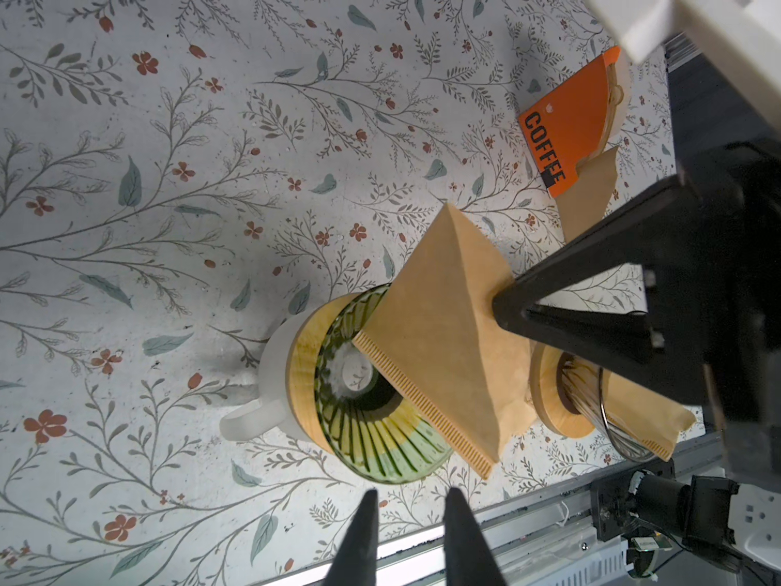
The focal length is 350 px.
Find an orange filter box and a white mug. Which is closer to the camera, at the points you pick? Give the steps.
Orange filter box: pixel (574, 119), depth ~ 41.4 cm
White mug: pixel (268, 412), depth ~ 22.1 cm
Depths: 22.1 < 41.4
Closer: white mug
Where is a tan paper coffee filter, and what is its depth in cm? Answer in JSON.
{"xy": [433, 341], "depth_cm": 16.6}
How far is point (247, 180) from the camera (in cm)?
29.3
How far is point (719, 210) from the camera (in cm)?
9.3
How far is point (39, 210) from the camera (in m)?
0.228
